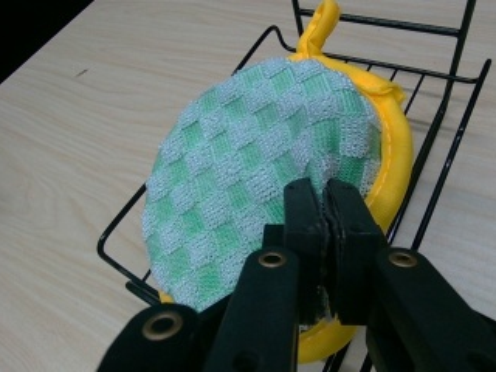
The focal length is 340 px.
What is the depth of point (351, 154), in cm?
10.8
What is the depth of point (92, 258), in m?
0.24
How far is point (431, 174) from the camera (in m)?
0.21
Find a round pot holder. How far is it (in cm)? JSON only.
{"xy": [301, 120], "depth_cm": 11.1}
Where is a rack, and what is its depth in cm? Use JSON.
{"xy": [447, 31], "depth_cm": 18.6}
